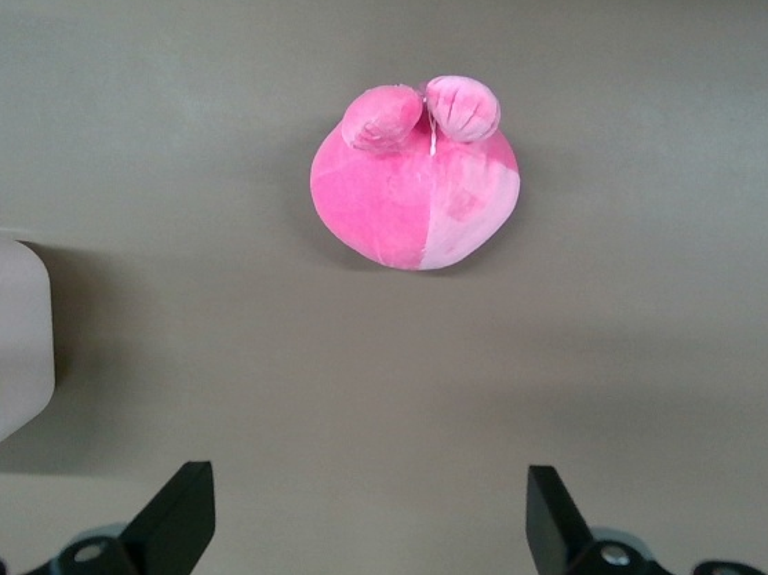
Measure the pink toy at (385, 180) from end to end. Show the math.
Real size: about 17.4 cm
Opposite edges: (312, 192), (514, 160)
Apparent size = sqrt((514 - 312)^2 + (192 - 160)^2) = 205 px
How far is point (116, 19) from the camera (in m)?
0.516
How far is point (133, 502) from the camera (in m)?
0.594
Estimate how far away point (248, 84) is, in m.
0.528
